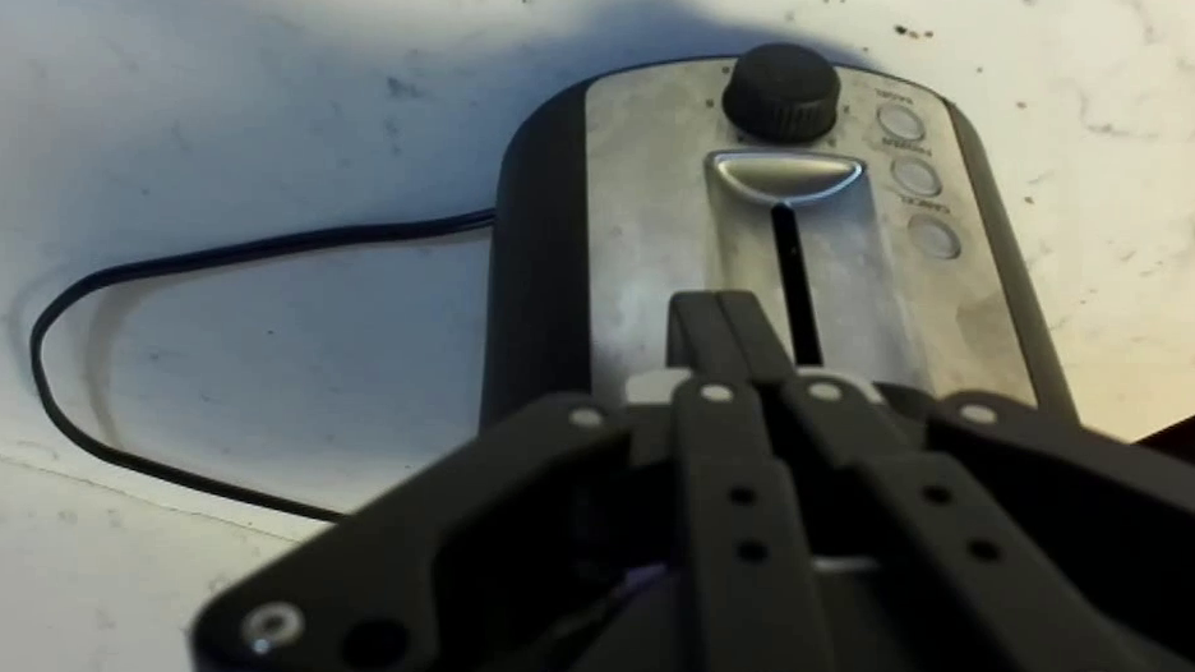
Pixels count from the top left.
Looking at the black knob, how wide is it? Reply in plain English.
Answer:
Just about 0.027 m.
